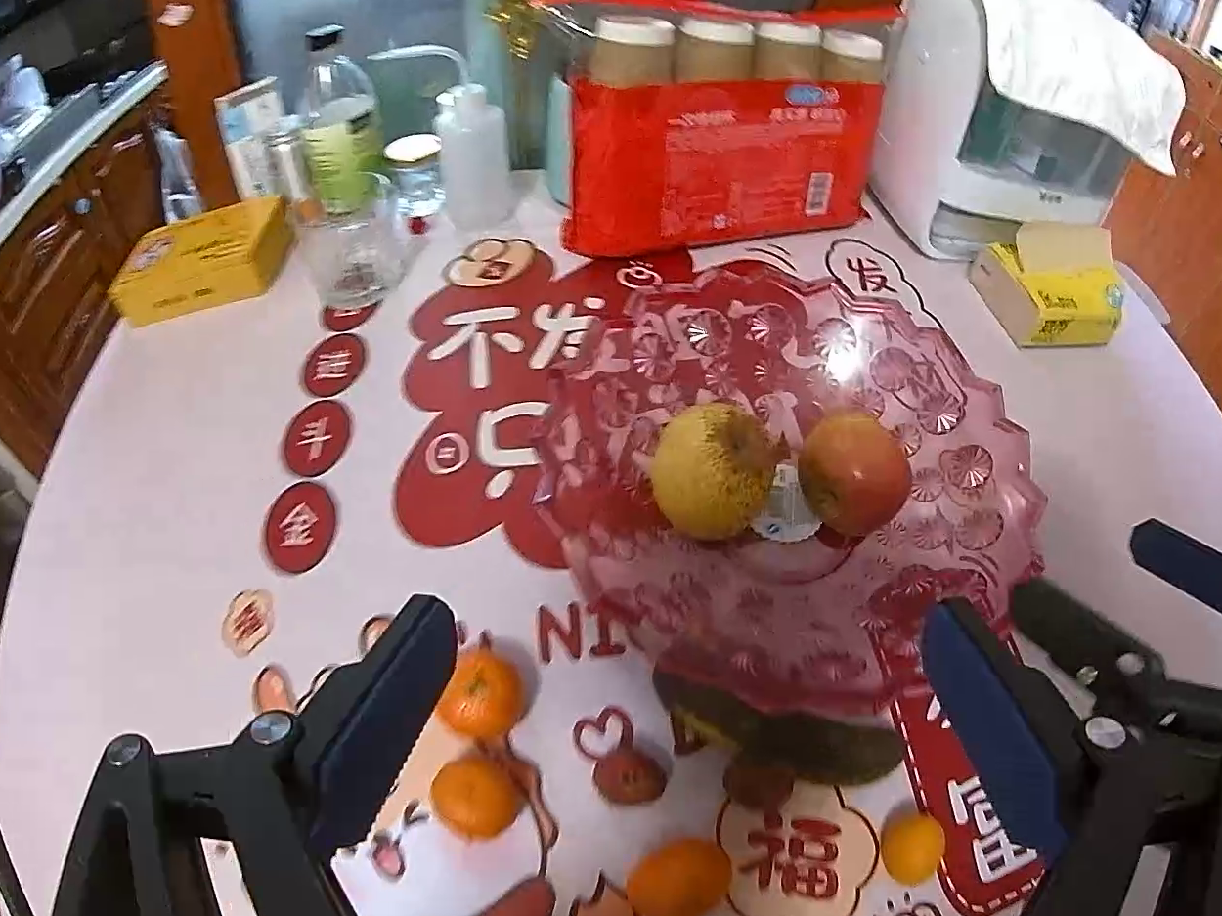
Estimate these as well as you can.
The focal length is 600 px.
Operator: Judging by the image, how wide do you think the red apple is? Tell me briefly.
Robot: The red apple: about 59 mm.
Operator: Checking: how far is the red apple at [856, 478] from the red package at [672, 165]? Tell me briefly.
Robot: That's roughly 273 mm.
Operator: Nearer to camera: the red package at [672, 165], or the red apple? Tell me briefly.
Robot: Closer: the red apple
